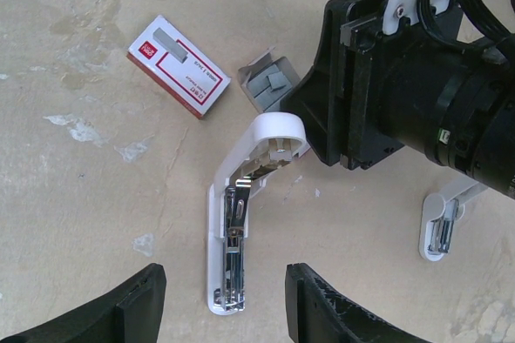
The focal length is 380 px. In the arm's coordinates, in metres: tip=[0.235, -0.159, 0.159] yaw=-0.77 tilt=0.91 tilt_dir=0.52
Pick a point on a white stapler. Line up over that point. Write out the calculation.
White stapler: pixel (230, 258)
Going straight down, the gripper lands at: (173, 246)
Offset right in the picture ≈ 0.037 m
Offset up in the picture ≈ -0.008 m
Picture right, in the arm's axes = (cos(yaw), sin(yaw)) = (cos(-0.77), sin(-0.77)) = (0.718, -0.696)
Picture up, in the arm's axes = (-sin(yaw), cos(yaw)) = (0.696, 0.718)
Move = offset right × picture right + offset up × picture up = 0.037 × (0.718, -0.696) + (-0.008) × (0.696, 0.718) = (0.021, -0.031) m
New position = tip + move = (0.235, -0.159) + (0.021, -0.031) = (0.256, -0.190) m
Length of the move = √(0.021² + (-0.031)²) = 0.037 m
Lined up before moving (within 0.02 m)? 0.037 ≥ 0.02, so no
